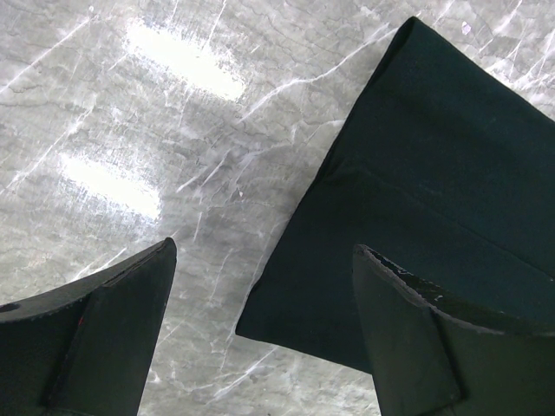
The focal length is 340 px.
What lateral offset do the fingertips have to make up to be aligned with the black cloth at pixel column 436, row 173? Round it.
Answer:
right: 12 cm
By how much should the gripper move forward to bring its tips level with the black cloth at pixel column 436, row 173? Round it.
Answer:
9 cm
